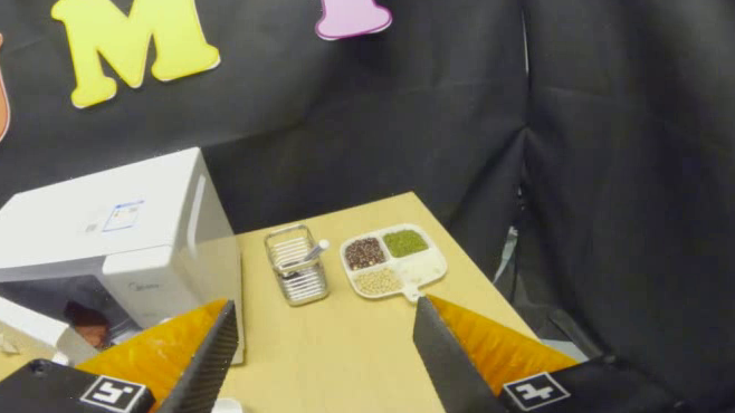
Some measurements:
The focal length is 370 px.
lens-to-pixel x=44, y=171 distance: 564 mm
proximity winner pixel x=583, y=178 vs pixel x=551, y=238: pixel x=583, y=178
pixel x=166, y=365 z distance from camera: 88 mm
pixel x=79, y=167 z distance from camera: 619 mm
